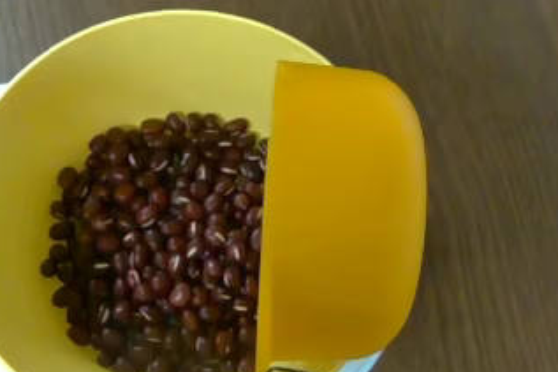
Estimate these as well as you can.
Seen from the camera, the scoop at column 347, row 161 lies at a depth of 0.107 metres.
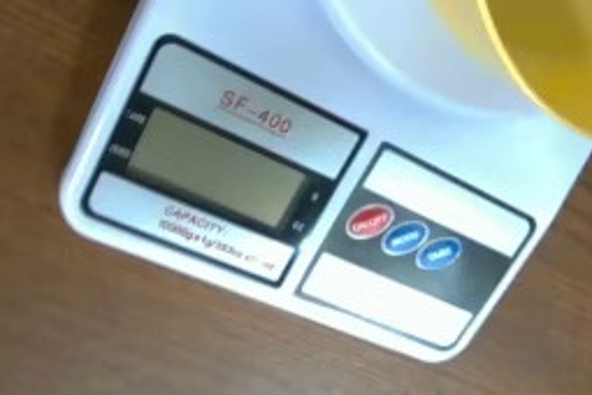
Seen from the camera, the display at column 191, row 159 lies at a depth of 0.216 metres.
